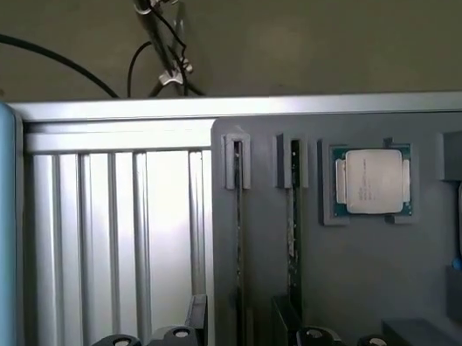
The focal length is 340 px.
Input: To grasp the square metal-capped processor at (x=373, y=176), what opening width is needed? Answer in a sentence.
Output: The real width of the square metal-capped processor at (x=373, y=176) is roughly 50 millimeters.
